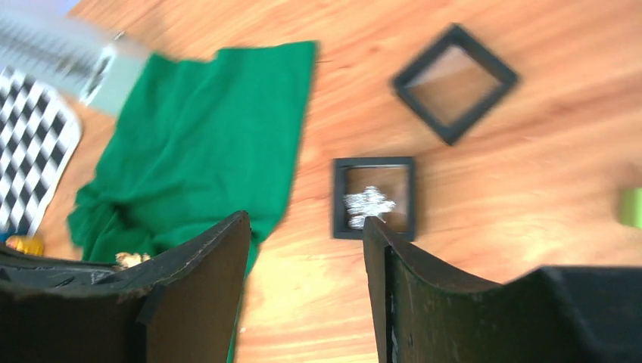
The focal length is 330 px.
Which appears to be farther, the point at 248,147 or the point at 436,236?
the point at 248,147

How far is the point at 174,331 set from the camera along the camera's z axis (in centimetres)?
7.2

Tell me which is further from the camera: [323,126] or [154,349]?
[323,126]

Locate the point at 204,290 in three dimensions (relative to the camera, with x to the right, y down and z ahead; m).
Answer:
(-0.032, 0.031, 0.090)

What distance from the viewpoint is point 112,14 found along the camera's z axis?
1.651ft

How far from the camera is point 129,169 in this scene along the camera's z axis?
0.426 meters

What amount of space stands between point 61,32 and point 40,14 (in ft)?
0.075

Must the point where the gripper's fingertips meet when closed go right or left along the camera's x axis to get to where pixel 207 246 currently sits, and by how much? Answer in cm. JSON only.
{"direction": "left", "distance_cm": 2.8}

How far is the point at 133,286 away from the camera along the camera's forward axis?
65mm

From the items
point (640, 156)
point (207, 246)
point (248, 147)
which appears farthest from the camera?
point (248, 147)

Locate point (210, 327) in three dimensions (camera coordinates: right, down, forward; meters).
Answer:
(-0.032, 0.043, 0.095)

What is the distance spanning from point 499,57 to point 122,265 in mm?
379

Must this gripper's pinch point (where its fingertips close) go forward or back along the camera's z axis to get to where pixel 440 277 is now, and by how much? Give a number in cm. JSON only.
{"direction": "back", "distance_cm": 7.5}

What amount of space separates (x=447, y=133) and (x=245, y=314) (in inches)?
10.57

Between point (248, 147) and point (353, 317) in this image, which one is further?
point (248, 147)

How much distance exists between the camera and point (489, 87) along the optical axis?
25.7 centimetres

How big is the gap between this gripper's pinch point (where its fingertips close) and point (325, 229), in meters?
0.165

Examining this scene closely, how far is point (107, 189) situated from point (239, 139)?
22.4 centimetres

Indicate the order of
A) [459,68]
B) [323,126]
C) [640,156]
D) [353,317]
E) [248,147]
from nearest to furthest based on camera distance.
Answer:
[640,156], [459,68], [353,317], [323,126], [248,147]

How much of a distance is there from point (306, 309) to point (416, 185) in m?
0.158

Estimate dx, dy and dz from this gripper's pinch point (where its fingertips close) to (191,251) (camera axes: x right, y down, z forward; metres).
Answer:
(-0.032, 0.003, -0.053)

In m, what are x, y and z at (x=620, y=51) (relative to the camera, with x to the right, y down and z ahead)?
(0.209, -0.089, 0.222)

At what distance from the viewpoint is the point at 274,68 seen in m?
0.347

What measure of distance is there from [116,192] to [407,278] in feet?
1.520

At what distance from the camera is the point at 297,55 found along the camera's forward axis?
0.334 meters

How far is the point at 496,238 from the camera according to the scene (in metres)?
0.247

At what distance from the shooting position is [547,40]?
0.242 m
